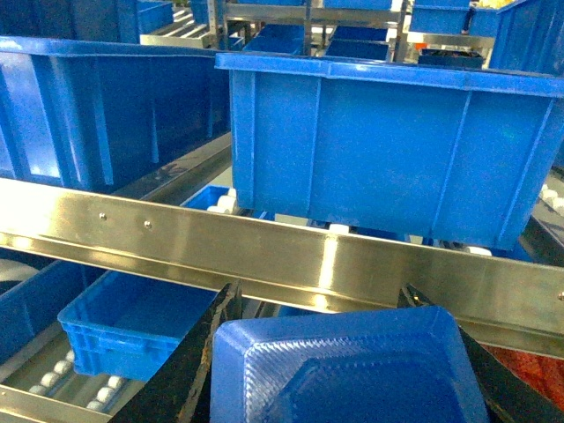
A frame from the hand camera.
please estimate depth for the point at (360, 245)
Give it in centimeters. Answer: about 33.6 centimeters
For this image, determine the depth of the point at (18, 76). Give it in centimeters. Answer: about 35.4 centimeters
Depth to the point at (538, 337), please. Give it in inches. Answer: about 13.3 inches
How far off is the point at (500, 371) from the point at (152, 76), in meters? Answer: about 0.507 meters
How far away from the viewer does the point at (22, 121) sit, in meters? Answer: about 0.374 meters
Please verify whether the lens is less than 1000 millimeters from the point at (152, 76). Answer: yes
